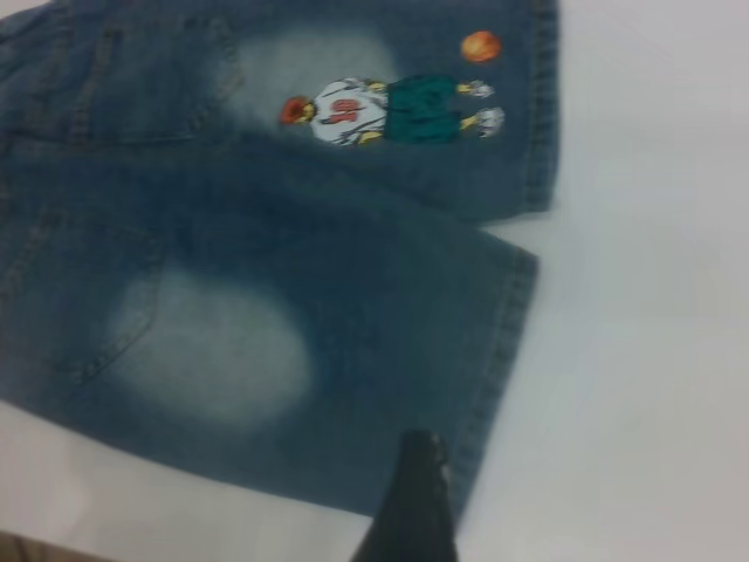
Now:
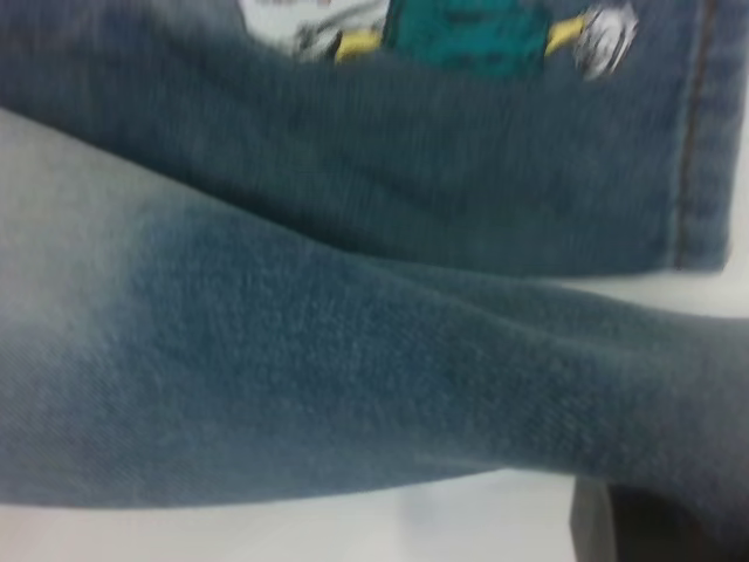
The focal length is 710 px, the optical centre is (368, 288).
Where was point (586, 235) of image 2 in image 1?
[516, 191]
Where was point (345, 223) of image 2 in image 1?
[387, 203]
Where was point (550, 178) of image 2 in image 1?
[493, 167]
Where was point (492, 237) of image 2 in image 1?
[466, 199]
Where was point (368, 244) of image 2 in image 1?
[400, 211]
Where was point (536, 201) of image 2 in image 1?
[488, 179]
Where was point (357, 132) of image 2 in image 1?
[390, 162]
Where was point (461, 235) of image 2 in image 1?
[450, 201]
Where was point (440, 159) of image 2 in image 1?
[435, 167]
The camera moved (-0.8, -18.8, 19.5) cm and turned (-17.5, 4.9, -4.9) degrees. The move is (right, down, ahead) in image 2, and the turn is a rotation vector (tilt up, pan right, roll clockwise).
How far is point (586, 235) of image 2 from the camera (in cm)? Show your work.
Same point in image 1: (516, 191)
Lens distortion: small
Corrected for the turn = (516, 191) rotated by (17.5, -4.9, 4.9) degrees = (482, -32)
Disparity in y = -32 - 235 = -267 px
Pixels from centre = -32 - 288 = -320 px
Depth = (focal length · move down - pixels from centre · move ahead) / disparity = (710 · (-18.8) - (-320) · 19.5) / (-267) = (-13348 - (-6240)) / (-267) = -7108 / (-267) = 26.6 cm
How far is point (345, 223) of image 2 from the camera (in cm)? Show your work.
Same point in image 1: (387, 203)
Lens distortion: small
Corrected for the turn = (387, 203) rotated by (17.5, -4.9, 4.9) degrees = (343, -34)
Disparity in y = -34 - 223 = -257 px
Pixels from centre = -34 - 288 = -322 px
Depth = (focal length · move down - pixels from centre · move ahead) / disparity = (710 · (-18.8) - (-322) · 19.5) / (-257) = (-13348 - (-6279)) / (-257) = -7069 / (-257) = 27.5 cm
